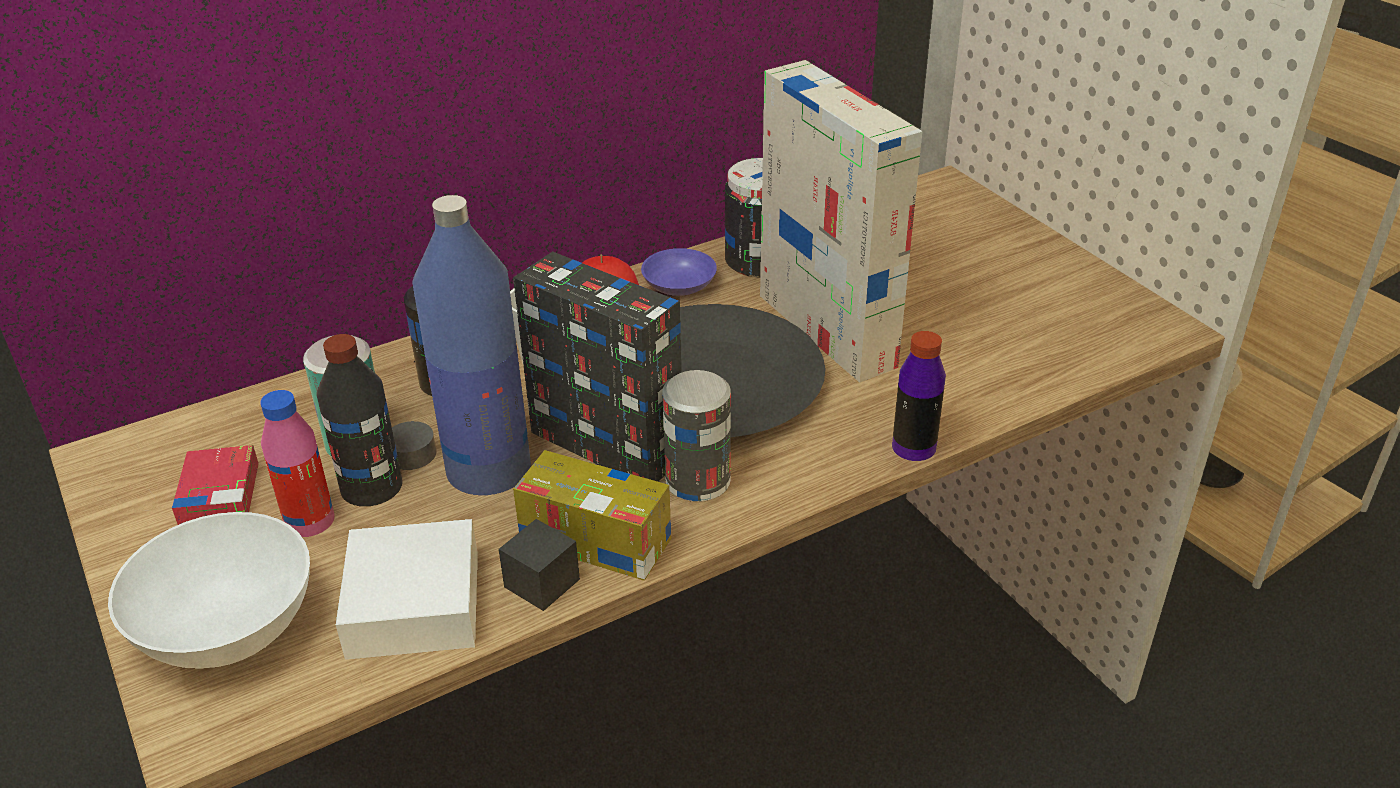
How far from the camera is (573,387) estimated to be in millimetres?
1296

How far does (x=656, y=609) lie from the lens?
2.062m

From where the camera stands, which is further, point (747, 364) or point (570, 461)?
point (747, 364)

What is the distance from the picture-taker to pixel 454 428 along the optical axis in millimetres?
1257

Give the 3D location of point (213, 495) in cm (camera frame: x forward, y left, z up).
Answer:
(127.1, 48.0, -10.0)

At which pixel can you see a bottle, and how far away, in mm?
(919, 399), 1291 mm

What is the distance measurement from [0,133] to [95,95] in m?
0.105

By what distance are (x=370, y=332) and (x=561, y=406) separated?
1.777ft

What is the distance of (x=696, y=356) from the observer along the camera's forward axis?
1484 mm

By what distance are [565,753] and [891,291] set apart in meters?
0.869

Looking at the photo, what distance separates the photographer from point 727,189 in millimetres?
1580

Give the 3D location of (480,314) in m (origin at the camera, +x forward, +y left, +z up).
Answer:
(1.178, 0.201, 0.073)

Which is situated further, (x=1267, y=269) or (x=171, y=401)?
(x=1267, y=269)

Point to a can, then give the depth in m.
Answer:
(697,435), 1.236 m

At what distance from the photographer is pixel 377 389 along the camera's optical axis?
4.055 ft

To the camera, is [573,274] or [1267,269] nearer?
[573,274]

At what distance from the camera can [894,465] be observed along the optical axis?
1335 millimetres

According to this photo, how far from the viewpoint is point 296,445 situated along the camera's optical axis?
1199mm

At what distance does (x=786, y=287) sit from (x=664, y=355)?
1.074ft
